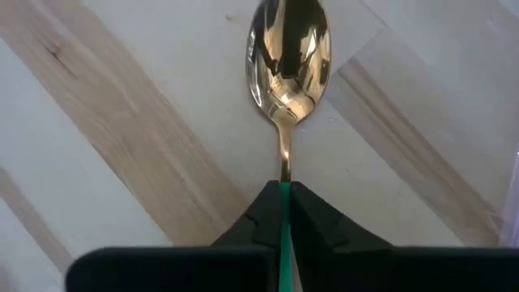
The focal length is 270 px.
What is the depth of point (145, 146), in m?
0.115
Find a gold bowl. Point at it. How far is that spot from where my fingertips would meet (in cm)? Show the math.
Where the fingertips would meet: at (285, 192), depth ~ 10.9 cm
Gold bowl: at (289, 56), depth ~ 10.2 cm
Forward = object depth - fingertip depth = 10.2 - 10.9 = -0.7 cm
Right of the fingertips ~ 0.1 cm
Down from the fingertips ~ -5.4 cm
Straight-line distance = sqrt(forward**2 + right**2 + down**2) = sqrt((-0.7)**2 + 0.1**2 + (-5.4)**2) = 5.4 cm
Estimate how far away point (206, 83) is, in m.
0.115
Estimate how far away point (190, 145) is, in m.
0.115
